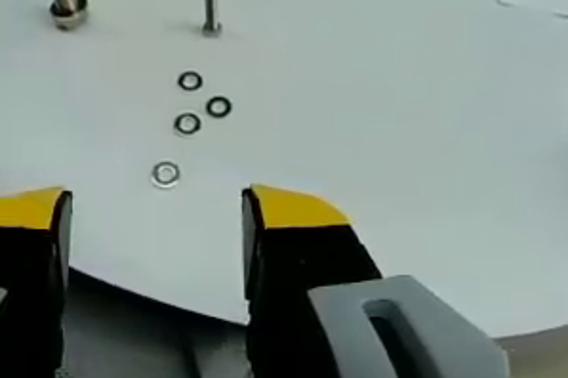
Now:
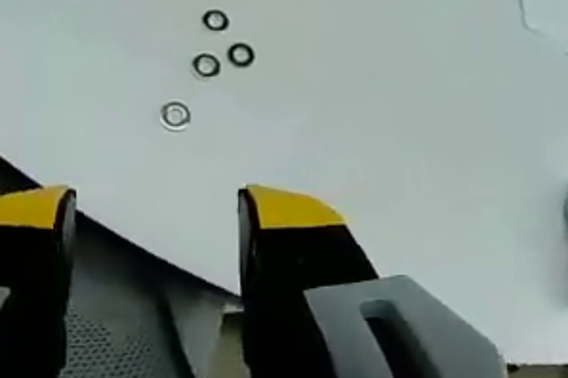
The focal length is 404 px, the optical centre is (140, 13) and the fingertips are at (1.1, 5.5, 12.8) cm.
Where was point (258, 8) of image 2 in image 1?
[229, 61]
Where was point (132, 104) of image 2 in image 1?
[123, 171]
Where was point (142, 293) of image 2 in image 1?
[169, 352]
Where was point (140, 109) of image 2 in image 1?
[131, 174]
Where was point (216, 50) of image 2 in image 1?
[195, 108]
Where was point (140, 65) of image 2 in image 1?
[124, 137]
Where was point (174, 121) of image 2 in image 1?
[165, 180]
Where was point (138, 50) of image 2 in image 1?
[121, 122]
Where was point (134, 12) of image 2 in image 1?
[113, 89]
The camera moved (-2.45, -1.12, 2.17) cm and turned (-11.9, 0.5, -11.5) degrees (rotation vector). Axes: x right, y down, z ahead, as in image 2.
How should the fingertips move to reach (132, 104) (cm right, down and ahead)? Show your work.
Same point in image 1: (123, 171)
Lens distortion: too large to triangulate
Estimated depth ≈ 26.0 cm
Right of the camera = (x - centre x) · depth / focal length = (132 - 140) · 26.0 / 404 = -0.5 cm
Down from the camera = (y - centre y) · depth / focal length = (104 - 13) · 26.0 / 404 = 5.9 cm
Offset = (right, down, depth) - fingertips = (-0.5, 5.9, 26.0) - (1.1, 5.5, 12.8) = (-1.6, 0.4, 13.2) cm
If I closed now, would that point be between the fingertips? no
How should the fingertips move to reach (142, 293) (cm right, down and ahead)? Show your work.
Same point in image 1: (169, 352)
Lens distortion: too large to triangulate
Estimated depth ≈ 19.1 cm
Right of the camera ≈ 0.1 cm
Down from the camera ≈ 16.0 cm
Offset = (right, down, depth) - fingertips = (0.1, 16.0, 19.1) - (1.1, 5.5, 12.8) = (-1.0, 10.5, 6.3) cm
If I closed now, would that point be between the fingertips? no
